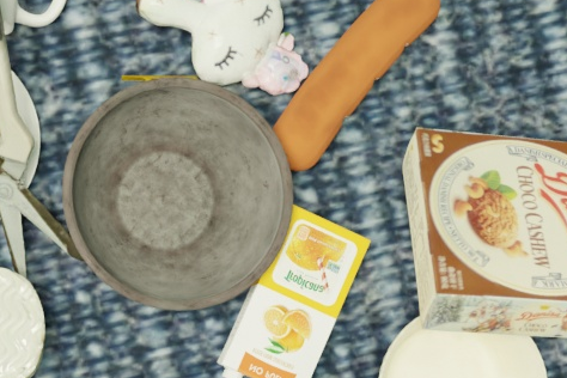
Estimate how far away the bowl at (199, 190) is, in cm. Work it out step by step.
Edges: (178, 77), (178, 309)
Real size ≈ 15.1 cm
Apparent size = 309 - 77 = 232 px
Focal length ≈ 1100 px
Depth = focal length · real size / apparent size = 1100 · 15.1 / 232 = 71.6 cm
